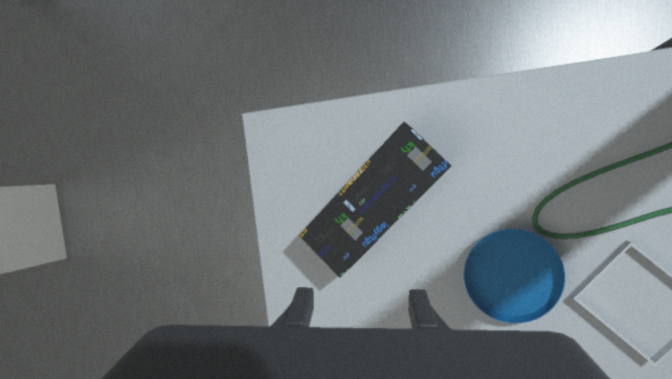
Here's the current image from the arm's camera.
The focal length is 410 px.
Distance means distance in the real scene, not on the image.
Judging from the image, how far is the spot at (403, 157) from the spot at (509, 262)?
176 millimeters
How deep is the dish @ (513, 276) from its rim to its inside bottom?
14 millimeters
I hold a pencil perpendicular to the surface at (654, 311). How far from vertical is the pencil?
0 deg
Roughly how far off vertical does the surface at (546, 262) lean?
90 deg
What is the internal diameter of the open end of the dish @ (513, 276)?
106 millimeters
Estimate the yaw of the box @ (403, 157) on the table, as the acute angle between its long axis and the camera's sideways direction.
47 deg
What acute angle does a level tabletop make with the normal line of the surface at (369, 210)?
90 deg
